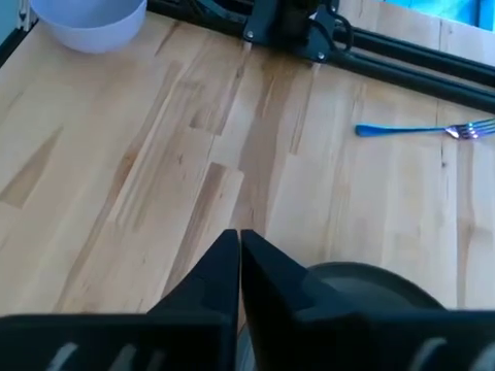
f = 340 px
Query: How far laterally do the gripper fingers have to travel to be aligned with the bowl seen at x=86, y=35? Answer in centimetres.
Result: Left: 16.1 cm.
Query: What's the range from the camera to the bowl? Answer in centimetres.
Result: 40.1 cm.
